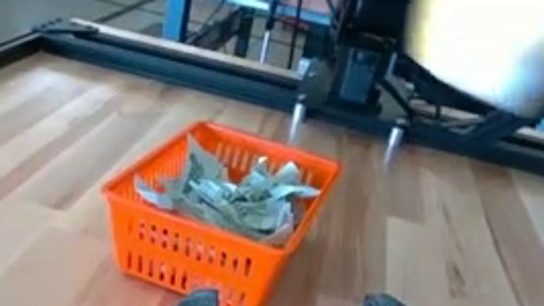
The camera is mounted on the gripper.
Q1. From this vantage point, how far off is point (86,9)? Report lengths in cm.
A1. 380.9 cm

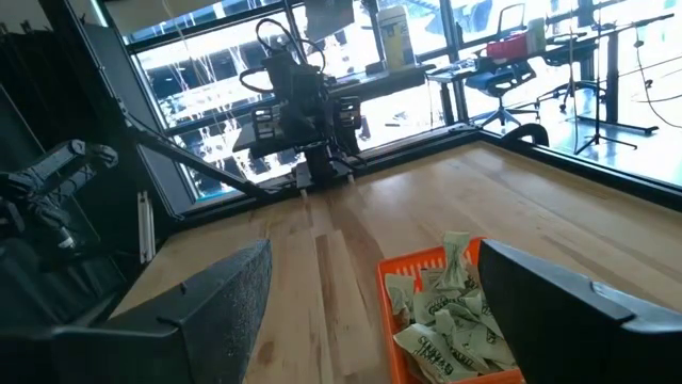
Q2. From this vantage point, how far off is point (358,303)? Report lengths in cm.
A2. 38.7 cm

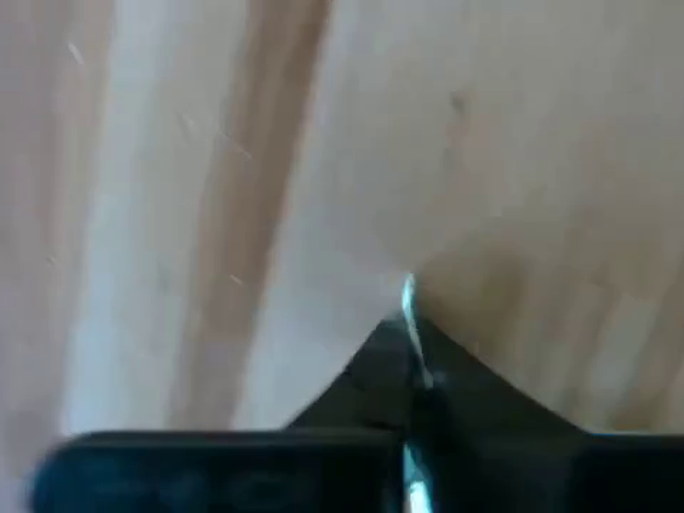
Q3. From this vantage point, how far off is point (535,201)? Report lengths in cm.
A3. 8.6 cm

